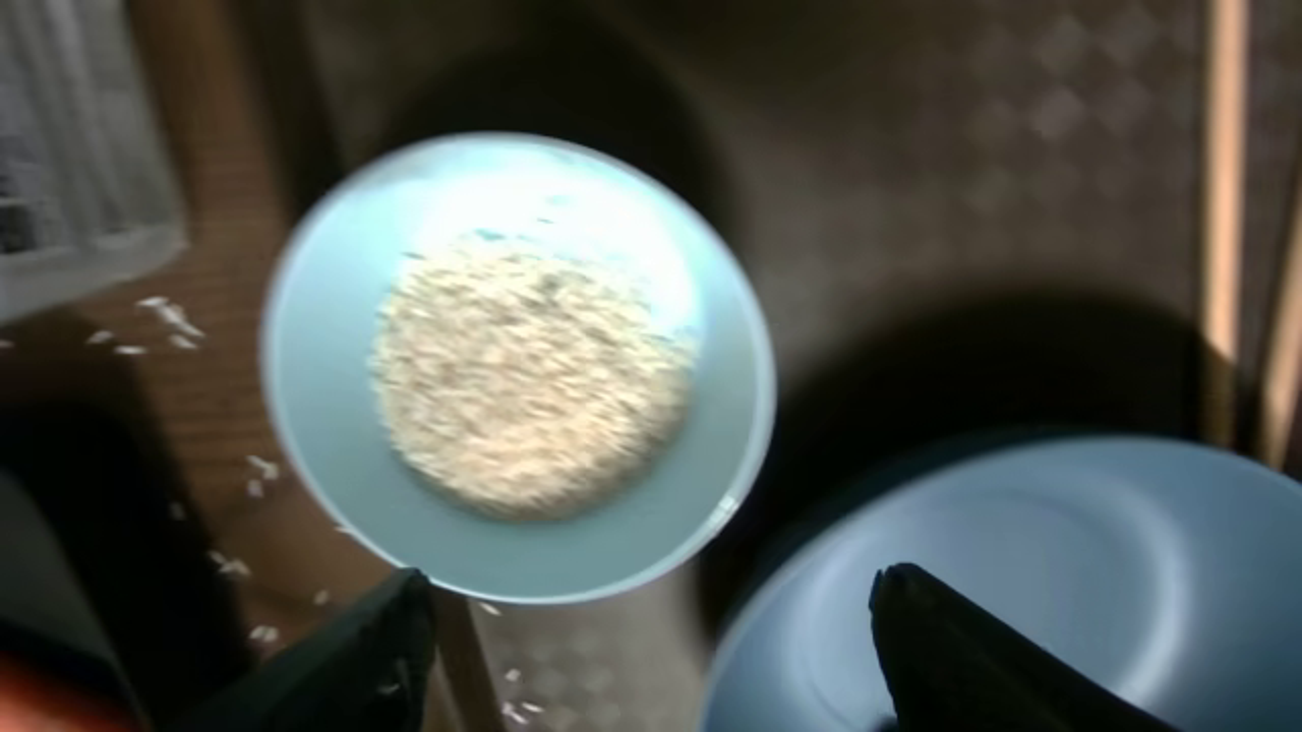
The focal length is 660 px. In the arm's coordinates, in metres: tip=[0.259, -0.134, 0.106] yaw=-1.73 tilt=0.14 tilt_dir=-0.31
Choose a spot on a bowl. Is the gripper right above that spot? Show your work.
Bowl: pixel (395, 204)
Where the gripper would land: (646, 369)
Gap right in the picture ~ -0.059 m
Gap up in the picture ~ 0.048 m
Picture right, in the arm's axes = (cos(yaw), sin(yaw)) = (cos(-1.73), sin(-1.73)) = (-0.159, -0.987)
Picture up, in the arm's axes = (-sin(yaw), cos(yaw)) = (0.987, -0.159)
Move = gap right * picture right + gap up * picture up = -0.059 * (-0.159, -0.987) + 0.048 * (0.987, -0.159) = (0.057, 0.051) m
Goal = tip + move = (0.259, -0.134) + (0.057, 0.051) = (0.316, -0.083) m
Length of the move = sqrt(0.057**2 + 0.051**2) = 0.076 m
Lined up (within 0.02 m)? 0.076 >= 0.02, so no
